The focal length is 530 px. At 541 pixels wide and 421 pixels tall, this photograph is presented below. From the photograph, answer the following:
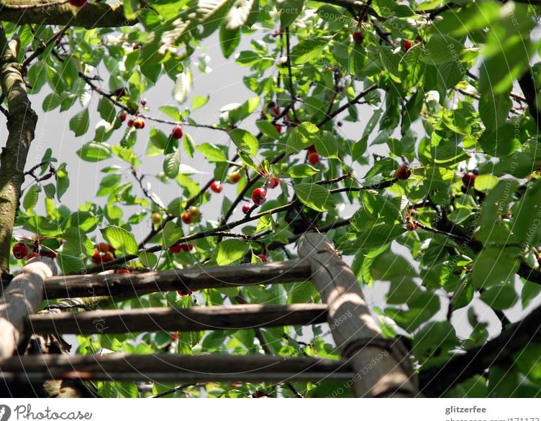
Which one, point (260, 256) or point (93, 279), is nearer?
point (93, 279)

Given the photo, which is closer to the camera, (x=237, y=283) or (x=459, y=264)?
(x=237, y=283)

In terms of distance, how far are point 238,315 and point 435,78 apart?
4.31ft

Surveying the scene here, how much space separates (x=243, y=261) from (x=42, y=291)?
53.7 inches

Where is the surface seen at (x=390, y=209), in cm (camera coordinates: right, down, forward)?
(46, 0, 201)

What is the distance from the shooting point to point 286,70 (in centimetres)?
324

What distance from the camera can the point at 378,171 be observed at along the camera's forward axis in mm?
2228

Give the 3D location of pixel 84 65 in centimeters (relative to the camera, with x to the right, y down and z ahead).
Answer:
(-128, -100, 360)

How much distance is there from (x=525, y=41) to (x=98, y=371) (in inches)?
44.4

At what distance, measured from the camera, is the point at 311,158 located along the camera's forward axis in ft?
10.4

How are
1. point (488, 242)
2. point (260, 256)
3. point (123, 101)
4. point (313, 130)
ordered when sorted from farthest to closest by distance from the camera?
point (123, 101)
point (260, 256)
point (313, 130)
point (488, 242)

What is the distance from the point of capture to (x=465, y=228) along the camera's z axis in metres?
2.56

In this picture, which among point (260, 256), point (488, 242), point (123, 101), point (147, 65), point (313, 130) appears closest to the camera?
point (488, 242)

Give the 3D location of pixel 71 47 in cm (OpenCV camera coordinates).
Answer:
(-117, -96, 308)

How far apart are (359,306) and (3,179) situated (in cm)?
159

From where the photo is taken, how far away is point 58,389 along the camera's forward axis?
138 cm

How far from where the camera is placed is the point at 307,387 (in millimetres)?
2394

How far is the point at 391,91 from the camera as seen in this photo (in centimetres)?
244

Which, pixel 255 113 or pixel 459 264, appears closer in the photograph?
pixel 459 264

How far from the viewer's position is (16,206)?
2.10 metres

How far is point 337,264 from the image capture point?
1.62 metres

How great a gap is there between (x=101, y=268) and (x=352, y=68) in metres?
1.48

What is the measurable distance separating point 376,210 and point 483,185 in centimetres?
40
